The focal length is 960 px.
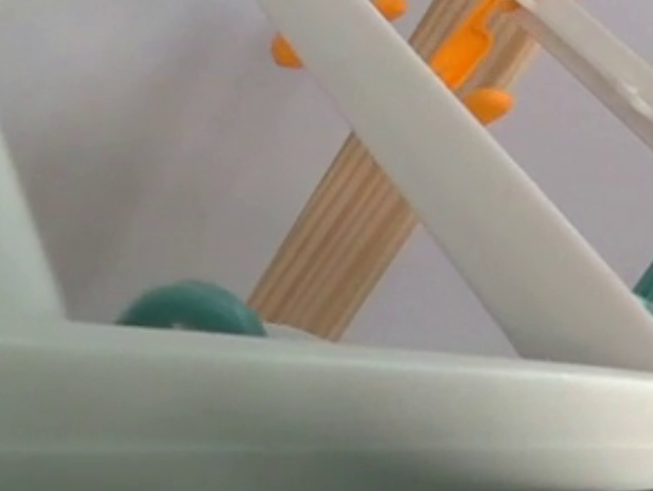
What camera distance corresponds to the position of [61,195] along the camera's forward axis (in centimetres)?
60.6

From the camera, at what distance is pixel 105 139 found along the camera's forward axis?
0.59 m

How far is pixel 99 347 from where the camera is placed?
0.08 metres

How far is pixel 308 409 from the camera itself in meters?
0.09

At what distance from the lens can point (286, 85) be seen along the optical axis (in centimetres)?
59.9

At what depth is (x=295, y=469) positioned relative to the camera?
0.09 m

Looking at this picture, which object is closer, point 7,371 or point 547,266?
point 7,371

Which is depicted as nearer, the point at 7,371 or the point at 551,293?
the point at 7,371

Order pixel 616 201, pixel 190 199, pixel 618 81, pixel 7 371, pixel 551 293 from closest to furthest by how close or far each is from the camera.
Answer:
pixel 7 371, pixel 551 293, pixel 618 81, pixel 190 199, pixel 616 201

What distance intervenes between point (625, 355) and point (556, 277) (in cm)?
1.7

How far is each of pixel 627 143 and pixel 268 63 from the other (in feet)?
0.99

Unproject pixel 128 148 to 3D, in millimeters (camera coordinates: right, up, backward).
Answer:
(-113, 55, -595)

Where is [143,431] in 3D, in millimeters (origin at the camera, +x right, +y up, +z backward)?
(-16, -16, -86)

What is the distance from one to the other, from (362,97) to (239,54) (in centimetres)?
41.5

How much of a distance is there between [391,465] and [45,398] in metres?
0.03

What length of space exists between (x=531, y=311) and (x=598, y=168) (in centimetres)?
63.8

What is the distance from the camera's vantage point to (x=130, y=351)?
84mm

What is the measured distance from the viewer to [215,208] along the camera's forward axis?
0.65 meters

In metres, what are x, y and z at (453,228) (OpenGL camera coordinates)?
(0.020, 0.002, -0.145)

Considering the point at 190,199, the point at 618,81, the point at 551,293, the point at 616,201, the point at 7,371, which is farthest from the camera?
the point at 616,201

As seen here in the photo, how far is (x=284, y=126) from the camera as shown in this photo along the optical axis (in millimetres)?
618

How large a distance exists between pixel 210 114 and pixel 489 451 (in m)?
0.51

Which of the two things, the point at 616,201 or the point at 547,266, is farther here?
the point at 616,201
